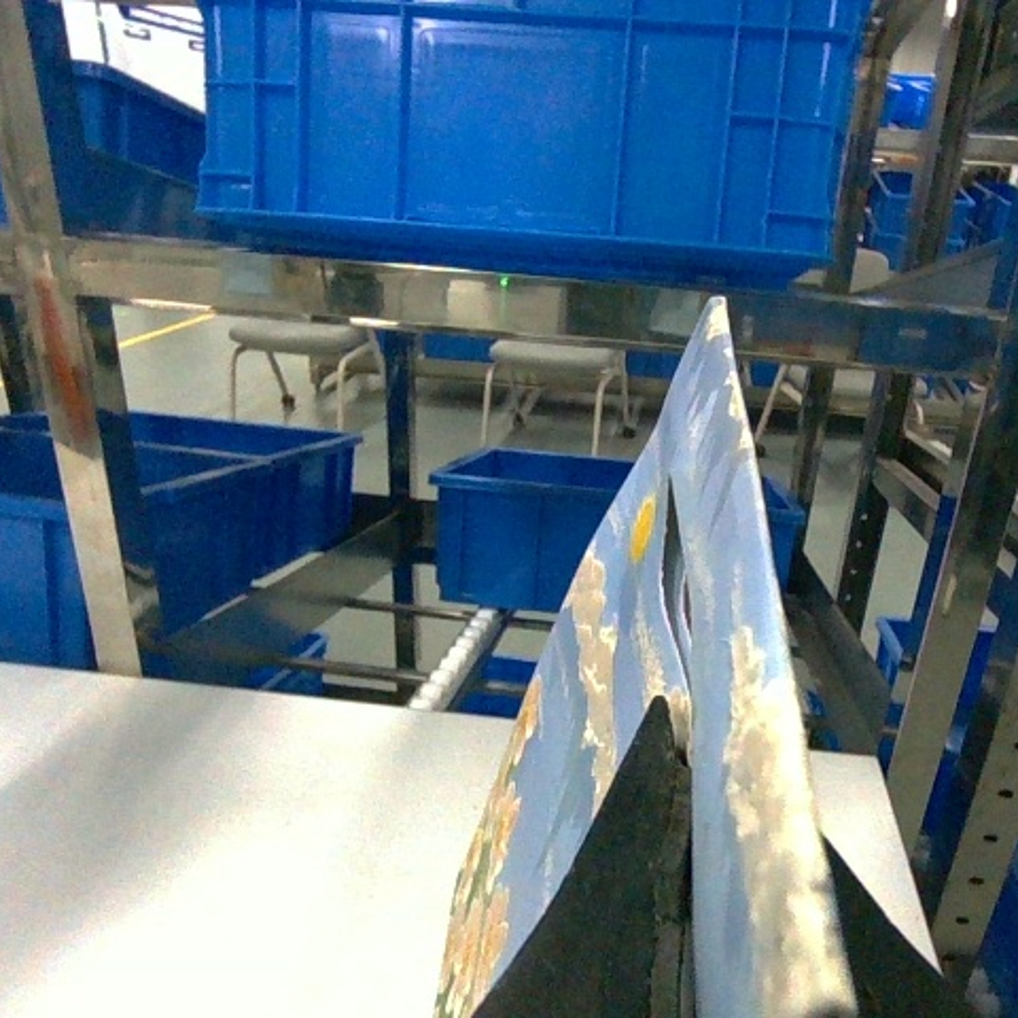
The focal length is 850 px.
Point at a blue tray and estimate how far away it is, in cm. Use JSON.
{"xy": [609, 138], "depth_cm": 51.5}
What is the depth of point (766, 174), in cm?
51.5
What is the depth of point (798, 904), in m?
0.066
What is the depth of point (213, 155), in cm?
53.3
